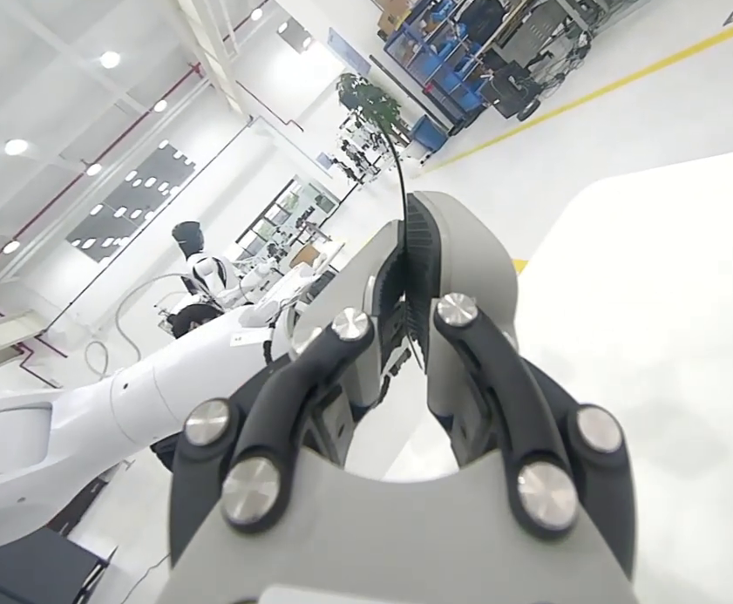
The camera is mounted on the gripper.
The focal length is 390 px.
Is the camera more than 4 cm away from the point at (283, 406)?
Yes
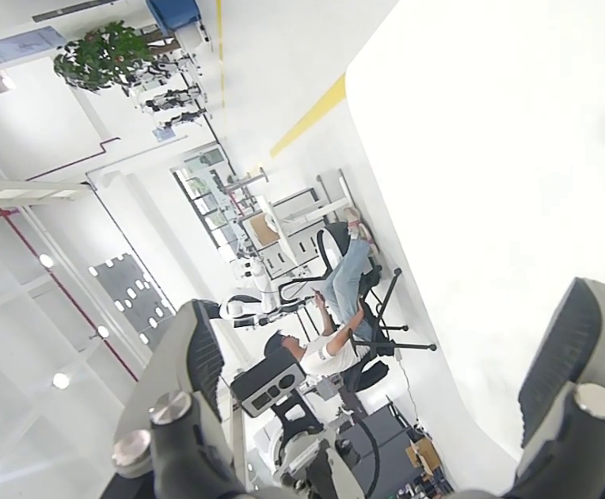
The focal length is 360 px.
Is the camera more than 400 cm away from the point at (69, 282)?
Yes
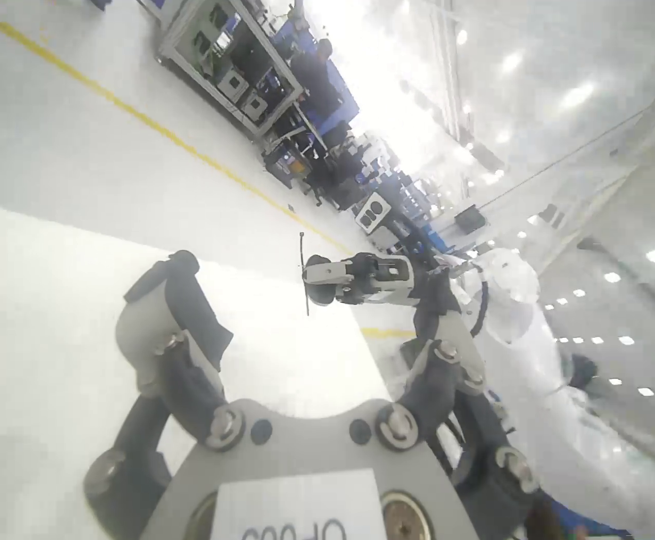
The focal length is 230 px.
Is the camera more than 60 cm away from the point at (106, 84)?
Yes
